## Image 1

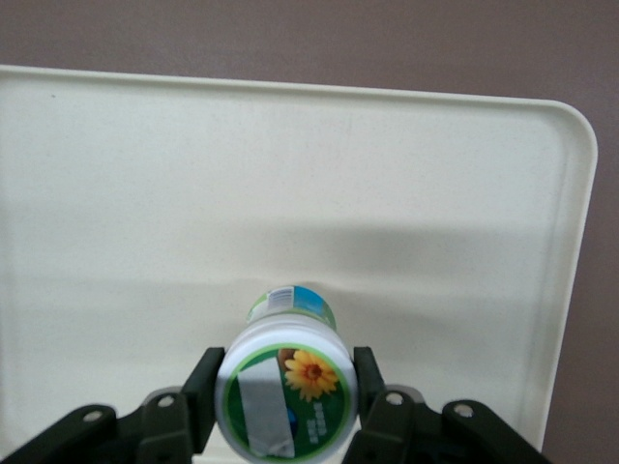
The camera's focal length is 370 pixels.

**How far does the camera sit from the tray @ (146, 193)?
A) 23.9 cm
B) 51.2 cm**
A)

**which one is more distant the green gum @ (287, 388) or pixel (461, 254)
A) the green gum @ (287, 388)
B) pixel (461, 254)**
B)

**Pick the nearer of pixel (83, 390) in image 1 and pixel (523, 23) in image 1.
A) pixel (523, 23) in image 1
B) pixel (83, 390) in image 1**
A)

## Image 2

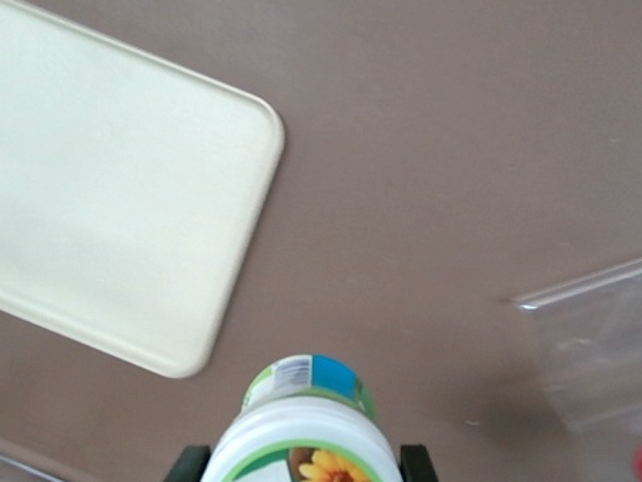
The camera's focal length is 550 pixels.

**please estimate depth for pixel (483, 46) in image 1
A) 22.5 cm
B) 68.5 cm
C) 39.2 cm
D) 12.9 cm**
A)

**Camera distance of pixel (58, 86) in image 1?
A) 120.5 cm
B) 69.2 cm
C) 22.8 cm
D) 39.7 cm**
C)

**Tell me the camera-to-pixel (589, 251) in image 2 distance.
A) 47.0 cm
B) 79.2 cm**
A)

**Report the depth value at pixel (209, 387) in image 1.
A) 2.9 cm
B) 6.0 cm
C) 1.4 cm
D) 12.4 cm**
D)

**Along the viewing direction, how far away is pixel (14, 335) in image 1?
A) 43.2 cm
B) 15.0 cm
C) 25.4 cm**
C)

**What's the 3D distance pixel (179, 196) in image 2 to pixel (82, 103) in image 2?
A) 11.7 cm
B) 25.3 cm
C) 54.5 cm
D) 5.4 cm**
A)

